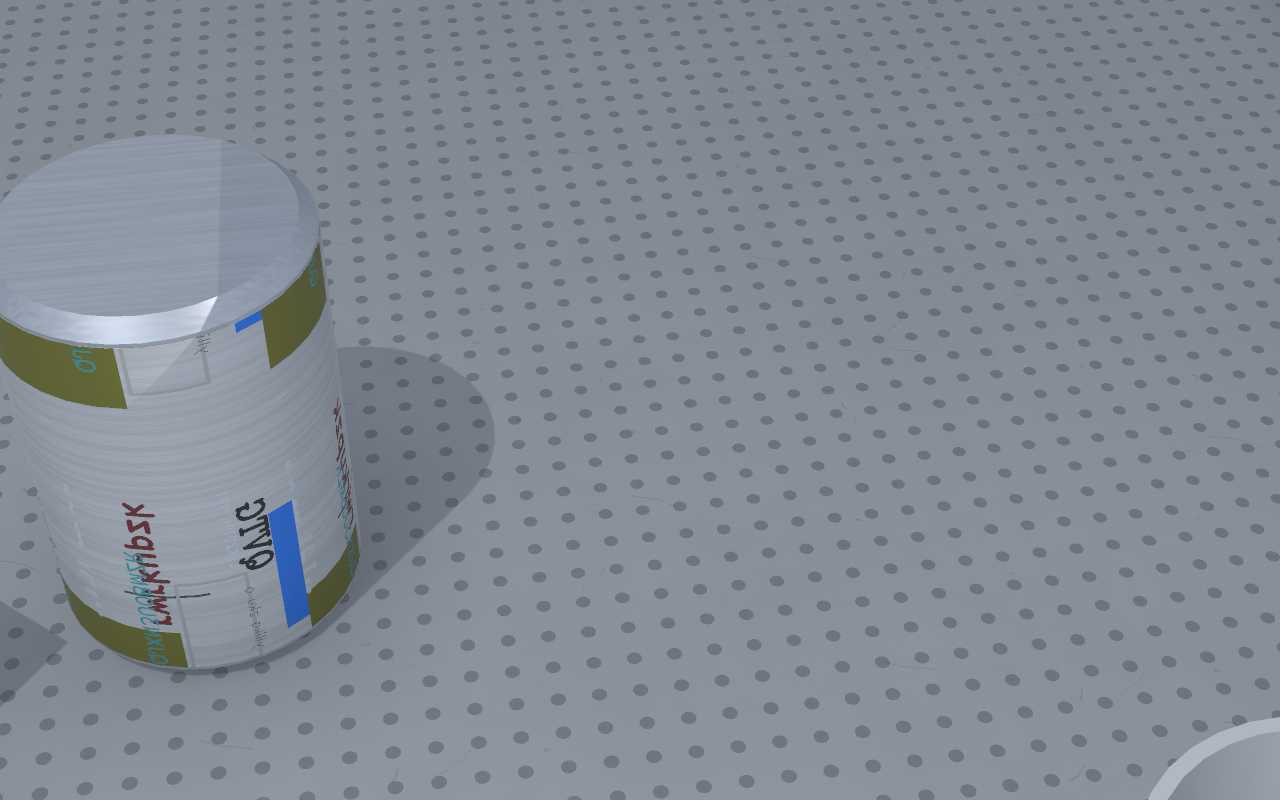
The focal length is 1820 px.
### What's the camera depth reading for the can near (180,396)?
Roughly 38.1 centimeters from the viewpoint.

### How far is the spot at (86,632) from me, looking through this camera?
Around 45.1 centimeters.

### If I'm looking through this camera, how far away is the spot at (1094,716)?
I'd estimate 43.5 centimeters.

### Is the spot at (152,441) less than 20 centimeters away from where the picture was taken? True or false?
False.

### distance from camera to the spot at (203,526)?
Around 40.6 centimeters.

